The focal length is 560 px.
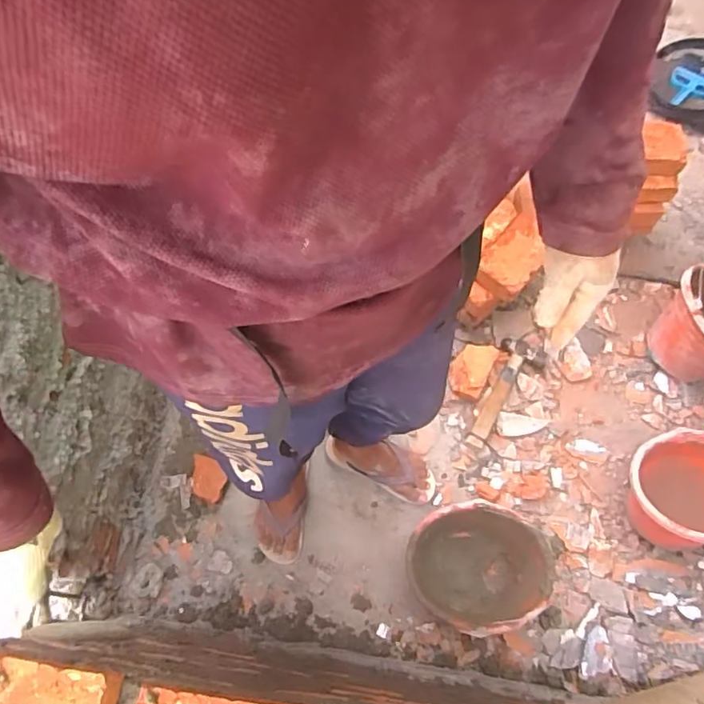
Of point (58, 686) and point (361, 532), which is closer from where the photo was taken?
point (58, 686)

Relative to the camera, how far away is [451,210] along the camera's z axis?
0.307 meters

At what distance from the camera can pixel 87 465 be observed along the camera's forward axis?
2.853 ft

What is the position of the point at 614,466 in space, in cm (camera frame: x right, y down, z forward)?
(57.6, 25.7, 123.8)

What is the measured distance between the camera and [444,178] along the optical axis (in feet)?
0.925

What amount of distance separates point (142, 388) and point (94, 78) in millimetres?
965

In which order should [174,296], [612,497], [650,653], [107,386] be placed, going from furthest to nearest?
1. [612,497]
2. [650,653]
3. [107,386]
4. [174,296]

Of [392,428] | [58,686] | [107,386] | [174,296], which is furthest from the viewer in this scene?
[107,386]

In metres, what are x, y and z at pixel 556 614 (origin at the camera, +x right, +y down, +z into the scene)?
(0.409, 0.528, 1.086)

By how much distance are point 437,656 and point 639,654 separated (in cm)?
39.5

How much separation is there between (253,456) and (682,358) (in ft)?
3.587

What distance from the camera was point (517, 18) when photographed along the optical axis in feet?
0.734

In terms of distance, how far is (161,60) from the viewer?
0.162 metres

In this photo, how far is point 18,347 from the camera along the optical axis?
0.657 metres

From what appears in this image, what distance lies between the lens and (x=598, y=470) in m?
1.238

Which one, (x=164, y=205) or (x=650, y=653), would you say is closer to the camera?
(x=164, y=205)

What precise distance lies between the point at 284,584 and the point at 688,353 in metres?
1.011

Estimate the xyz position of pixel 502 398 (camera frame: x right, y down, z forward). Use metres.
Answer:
(0.337, 0.110, 1.277)

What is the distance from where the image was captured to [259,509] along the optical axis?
3.751 feet

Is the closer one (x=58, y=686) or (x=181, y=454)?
(x=58, y=686)

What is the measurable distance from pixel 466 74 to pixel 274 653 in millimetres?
1003

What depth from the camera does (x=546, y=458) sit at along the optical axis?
1247 millimetres

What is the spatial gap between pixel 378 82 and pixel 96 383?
0.789 metres
